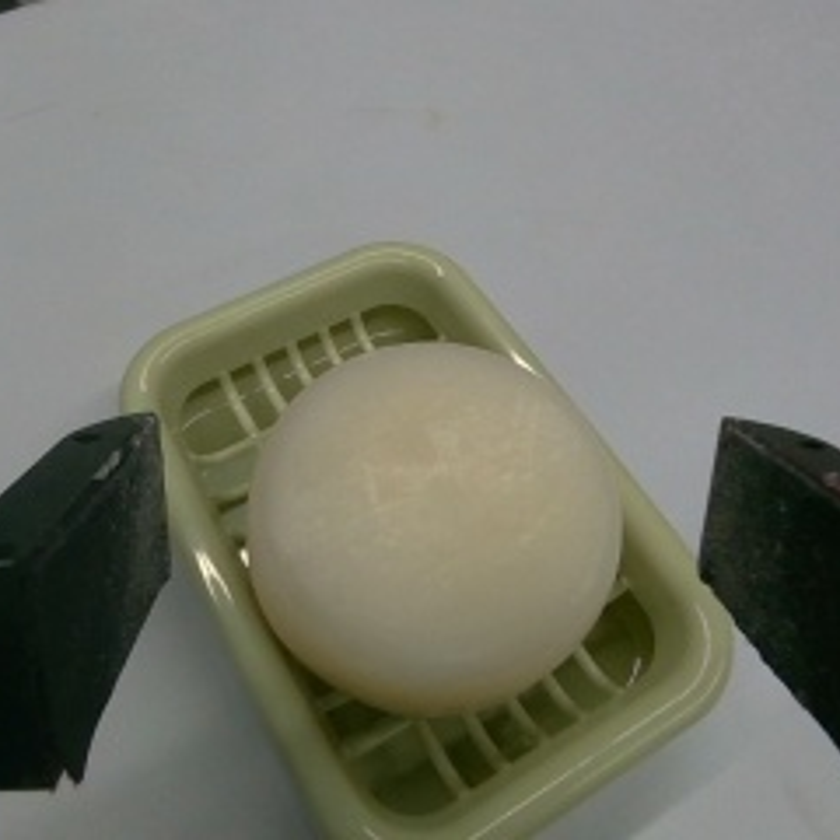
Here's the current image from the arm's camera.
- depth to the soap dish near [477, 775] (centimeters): 13.6
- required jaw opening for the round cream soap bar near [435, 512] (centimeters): 6.3
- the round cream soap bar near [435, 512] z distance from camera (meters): 0.126
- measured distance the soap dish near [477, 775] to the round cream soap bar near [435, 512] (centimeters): 5.0
